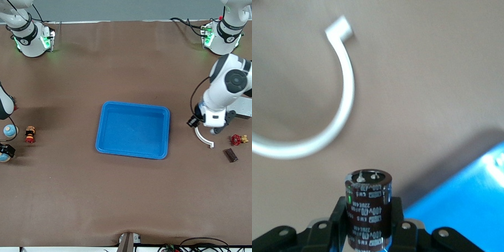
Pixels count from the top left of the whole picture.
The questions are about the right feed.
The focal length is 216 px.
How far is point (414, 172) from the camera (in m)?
0.284
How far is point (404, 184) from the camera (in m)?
0.288
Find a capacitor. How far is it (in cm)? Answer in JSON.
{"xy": [368, 210], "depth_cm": 13.3}
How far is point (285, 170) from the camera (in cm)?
27.8
